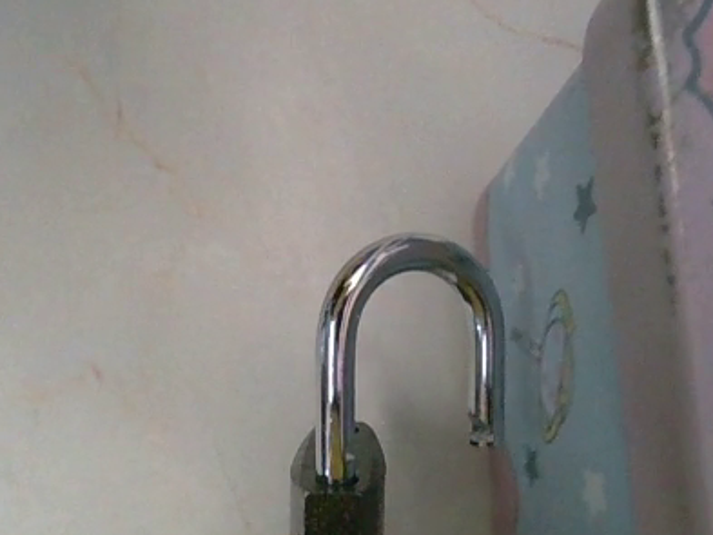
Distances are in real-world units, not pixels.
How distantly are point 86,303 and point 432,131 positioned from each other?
77 mm

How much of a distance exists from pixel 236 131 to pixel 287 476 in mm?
68

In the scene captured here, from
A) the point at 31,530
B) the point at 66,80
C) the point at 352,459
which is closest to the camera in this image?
the point at 352,459

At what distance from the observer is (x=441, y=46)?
152mm

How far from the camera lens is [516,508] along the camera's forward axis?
117 millimetres

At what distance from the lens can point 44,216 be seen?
0.136 metres

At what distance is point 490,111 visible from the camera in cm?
15.0

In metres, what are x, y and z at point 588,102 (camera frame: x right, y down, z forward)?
(0.027, -0.019, 0.086)

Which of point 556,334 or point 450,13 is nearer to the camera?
point 556,334

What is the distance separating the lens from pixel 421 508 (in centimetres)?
13.0

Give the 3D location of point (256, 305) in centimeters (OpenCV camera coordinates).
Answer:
(-1.9, 0.7, 13.6)

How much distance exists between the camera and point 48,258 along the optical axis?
5.30 inches

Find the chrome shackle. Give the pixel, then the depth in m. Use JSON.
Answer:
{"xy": [409, 254], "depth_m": 0.092}

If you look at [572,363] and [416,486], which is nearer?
[572,363]

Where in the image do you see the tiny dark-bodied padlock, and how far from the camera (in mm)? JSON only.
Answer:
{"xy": [340, 490], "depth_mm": 87}

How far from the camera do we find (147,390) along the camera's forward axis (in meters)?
0.130

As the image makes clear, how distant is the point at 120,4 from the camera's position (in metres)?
0.148

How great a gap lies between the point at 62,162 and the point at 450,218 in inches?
3.05
